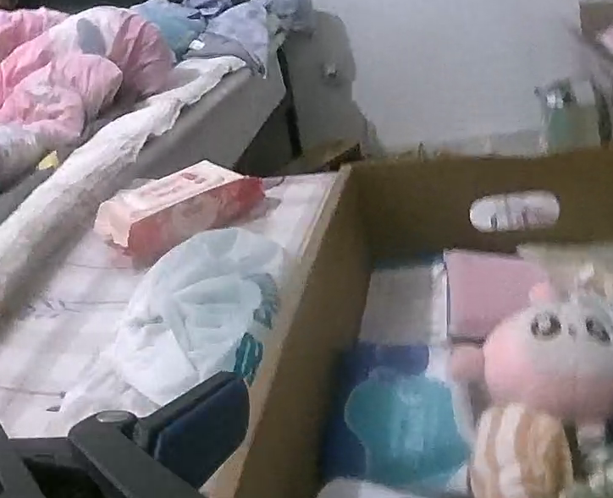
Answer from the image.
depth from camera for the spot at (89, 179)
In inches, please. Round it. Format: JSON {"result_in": 35}
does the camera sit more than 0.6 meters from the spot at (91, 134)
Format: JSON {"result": true}
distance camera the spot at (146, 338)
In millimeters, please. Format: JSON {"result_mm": 375}
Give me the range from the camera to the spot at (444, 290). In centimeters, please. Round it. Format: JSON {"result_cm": 51}
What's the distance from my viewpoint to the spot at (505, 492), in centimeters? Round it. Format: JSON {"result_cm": 28}
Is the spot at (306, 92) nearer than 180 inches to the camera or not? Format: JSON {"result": true}
